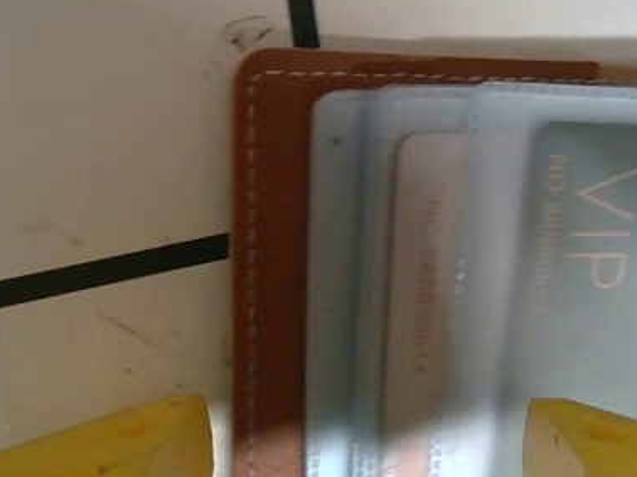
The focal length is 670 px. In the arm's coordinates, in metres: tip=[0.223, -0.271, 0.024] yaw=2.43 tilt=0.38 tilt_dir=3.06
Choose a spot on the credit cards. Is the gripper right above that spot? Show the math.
Credit cards: at (631, 268)
Going straight down, the gripper lands at: (352, 401)
Error right in the image ≈ 0.045 m
Error up in the image ≈ 0.017 m
Image right, in the arm's axes = (cos(yaw), sin(yaw)) = (cos(2.43), sin(2.43)) = (-0.757, 0.653)
Image up, in the arm's axes = (-sin(yaw), cos(yaw)) = (-0.653, -0.757)
Move = error right × image right + error up × image up = 0.045 × (-0.757, 0.653) + 0.017 × (-0.653, -0.757) = (-0.045, 0.017) m
New position = tip + move = (0.223, -0.271) + (-0.045, 0.017) = (0.178, -0.254) m
Length of the move = √((-0.045)² + 0.017²) = 0.048 m
Lined up (within 0.02 m)? 0.048 ≥ 0.02, so no
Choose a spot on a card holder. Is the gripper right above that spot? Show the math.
Card holder: at (267, 334)
Going straight down, the gripper lands at: (352, 401)
Error right in the image ≈ -0.012 m
Error up in the image ≈ 0.011 m
Image right, in the arm's axes = (cos(yaw), sin(yaw)) = (cos(2.43), sin(2.43)) = (-0.757, 0.653)
Image up, in the arm's axes = (-sin(yaw), cos(yaw)) = (-0.653, -0.757)
Move = error right × image right + error up × image up = -0.012 × (-0.757, 0.653) + 0.011 × (-0.653, -0.757) = (0.002, -0.016) m
New position = tip + move = (0.223, -0.271) + (0.002, -0.016) = (0.225, -0.287) m
Length of the move = √(0.002² + (-0.016)²) = 0.016 m
Lined up (within 0.02 m)? 0.016 < 0.02, so yes
